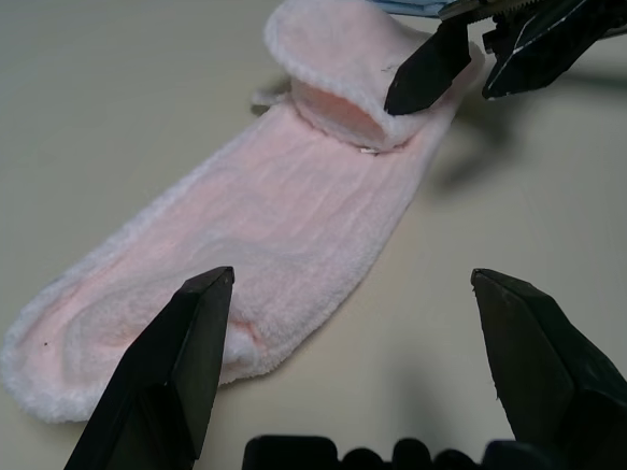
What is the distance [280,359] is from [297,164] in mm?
132

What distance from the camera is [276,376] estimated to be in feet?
0.55

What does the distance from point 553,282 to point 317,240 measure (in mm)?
113

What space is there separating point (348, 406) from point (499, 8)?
214 millimetres

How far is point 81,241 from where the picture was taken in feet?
0.75

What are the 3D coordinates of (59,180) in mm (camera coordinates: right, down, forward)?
(-163, -35, 270)

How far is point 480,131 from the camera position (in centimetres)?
29.1

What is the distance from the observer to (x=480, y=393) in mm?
161

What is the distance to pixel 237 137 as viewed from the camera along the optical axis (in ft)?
0.89

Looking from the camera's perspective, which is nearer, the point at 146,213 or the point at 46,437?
the point at 46,437

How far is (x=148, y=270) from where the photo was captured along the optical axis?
0.637ft

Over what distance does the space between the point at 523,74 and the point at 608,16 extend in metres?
0.05

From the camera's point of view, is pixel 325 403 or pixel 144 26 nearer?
pixel 325 403

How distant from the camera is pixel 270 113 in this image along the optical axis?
0.948 ft

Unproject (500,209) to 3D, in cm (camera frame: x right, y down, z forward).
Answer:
(10.4, -1.4, 23.4)

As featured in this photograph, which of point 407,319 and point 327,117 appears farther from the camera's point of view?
point 327,117

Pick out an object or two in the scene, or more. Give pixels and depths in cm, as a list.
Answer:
- towel (258,224): 22.2 cm

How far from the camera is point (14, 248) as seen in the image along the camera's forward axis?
0.23 metres
